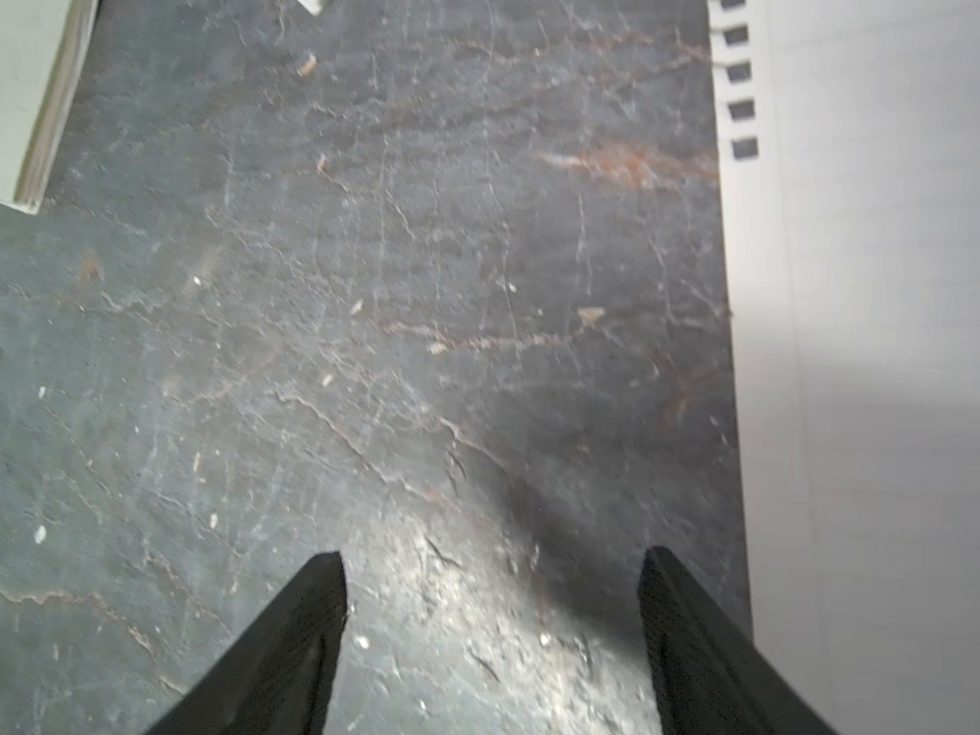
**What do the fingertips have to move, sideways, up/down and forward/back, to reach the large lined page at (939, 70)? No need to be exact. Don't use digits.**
right by ten centimetres; up by nine centimetres; forward by six centimetres

